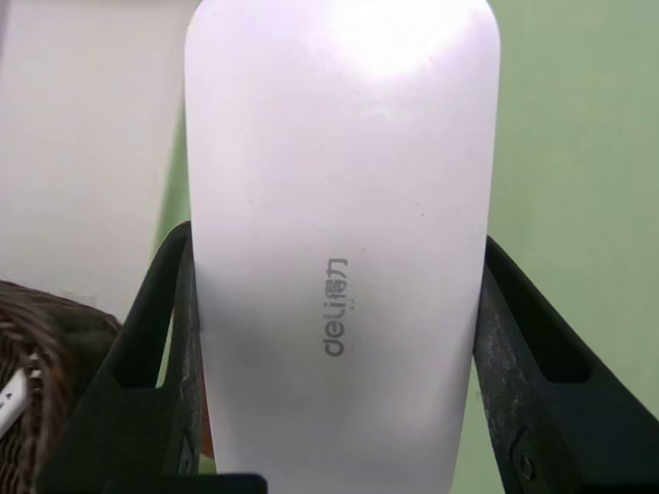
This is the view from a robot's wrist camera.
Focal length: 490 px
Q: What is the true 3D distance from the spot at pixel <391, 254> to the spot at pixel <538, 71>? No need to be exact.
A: 14 cm.
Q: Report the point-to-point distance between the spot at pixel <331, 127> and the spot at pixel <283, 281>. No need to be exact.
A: 4 cm.
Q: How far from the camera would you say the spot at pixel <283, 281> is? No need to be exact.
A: 14 cm.
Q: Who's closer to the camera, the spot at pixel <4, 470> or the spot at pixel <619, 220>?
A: The spot at pixel <619, 220>.
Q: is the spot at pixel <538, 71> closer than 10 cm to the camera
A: No.
